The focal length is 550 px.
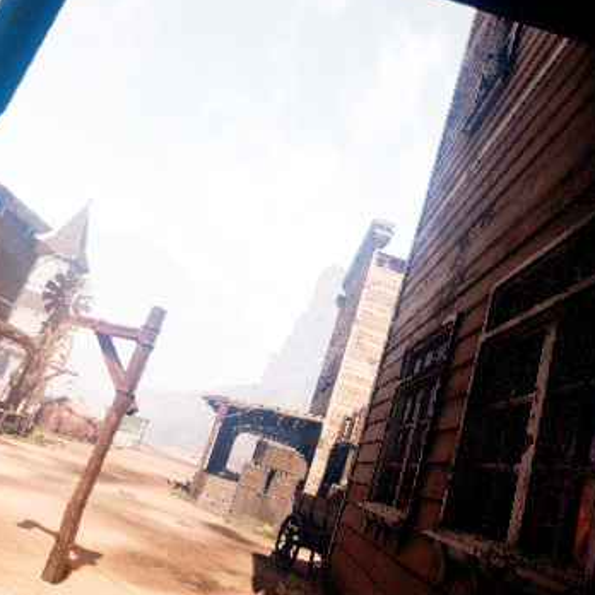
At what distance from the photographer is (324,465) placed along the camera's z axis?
65.0 feet

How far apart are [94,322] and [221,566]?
5417mm

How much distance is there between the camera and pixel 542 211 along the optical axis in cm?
304

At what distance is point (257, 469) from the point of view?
64.3 ft

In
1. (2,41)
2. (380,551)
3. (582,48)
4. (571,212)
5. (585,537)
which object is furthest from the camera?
(585,537)

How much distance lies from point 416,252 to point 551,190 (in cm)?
367

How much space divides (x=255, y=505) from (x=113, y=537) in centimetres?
1051

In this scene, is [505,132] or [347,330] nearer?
[505,132]

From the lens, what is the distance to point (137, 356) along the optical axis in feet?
22.4

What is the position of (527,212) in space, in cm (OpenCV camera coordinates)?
(136, -50, 326)

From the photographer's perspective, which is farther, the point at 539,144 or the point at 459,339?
the point at 459,339

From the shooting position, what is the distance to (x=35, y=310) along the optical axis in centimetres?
4621

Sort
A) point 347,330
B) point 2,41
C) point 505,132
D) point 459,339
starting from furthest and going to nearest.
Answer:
point 347,330 → point 505,132 → point 459,339 → point 2,41

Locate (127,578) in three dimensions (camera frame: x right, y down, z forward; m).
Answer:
(-2.27, 3.76, 7.22)

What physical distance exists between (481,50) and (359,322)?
15266 mm

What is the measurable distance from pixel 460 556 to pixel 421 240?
456 cm

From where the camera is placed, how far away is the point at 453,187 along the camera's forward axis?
18.7 ft

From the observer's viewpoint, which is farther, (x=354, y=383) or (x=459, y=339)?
(x=354, y=383)

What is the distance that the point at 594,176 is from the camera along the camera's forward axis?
2530mm

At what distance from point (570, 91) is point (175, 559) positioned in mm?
9104

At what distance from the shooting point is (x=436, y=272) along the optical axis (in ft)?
17.1

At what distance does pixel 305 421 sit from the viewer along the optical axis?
21259 mm

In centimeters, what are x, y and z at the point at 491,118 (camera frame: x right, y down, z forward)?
(175, -161, 500)
